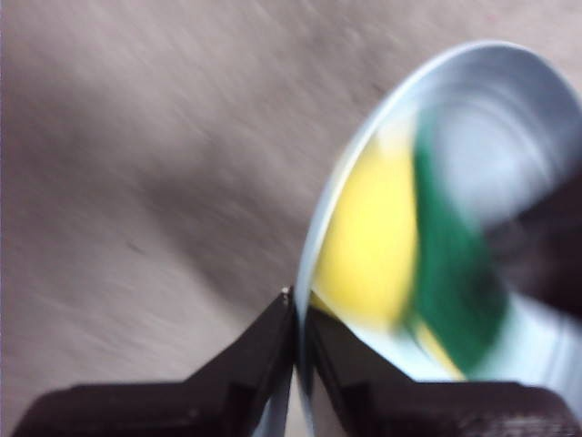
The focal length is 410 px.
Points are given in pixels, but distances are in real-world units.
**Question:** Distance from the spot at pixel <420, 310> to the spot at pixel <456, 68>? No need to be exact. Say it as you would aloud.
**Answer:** four inches

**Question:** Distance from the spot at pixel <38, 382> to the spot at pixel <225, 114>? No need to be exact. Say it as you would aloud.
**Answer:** seven inches

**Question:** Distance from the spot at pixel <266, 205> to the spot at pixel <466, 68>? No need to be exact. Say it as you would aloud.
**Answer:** six inches

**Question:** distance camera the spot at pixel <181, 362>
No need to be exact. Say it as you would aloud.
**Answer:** nine inches

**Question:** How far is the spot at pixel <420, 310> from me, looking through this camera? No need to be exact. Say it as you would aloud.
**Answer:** seven inches

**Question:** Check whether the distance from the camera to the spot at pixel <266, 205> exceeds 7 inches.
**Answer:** yes

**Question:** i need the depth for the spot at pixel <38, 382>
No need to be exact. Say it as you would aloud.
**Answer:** eight inches

